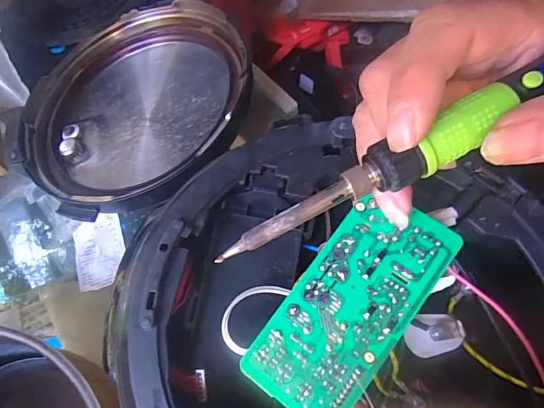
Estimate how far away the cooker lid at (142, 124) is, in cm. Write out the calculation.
Edge pixels: (41, 189), (236, 27)
Physical size: about 27.3 cm
Size in pixels = sqrt((236 - 41)^2 + (189 - 27)^2) = 254 px
Focal length: about 400 px
Distance from the camera = focal length * physical size / size in pixels = 400 * 27.3 / 254 = 43.0 cm
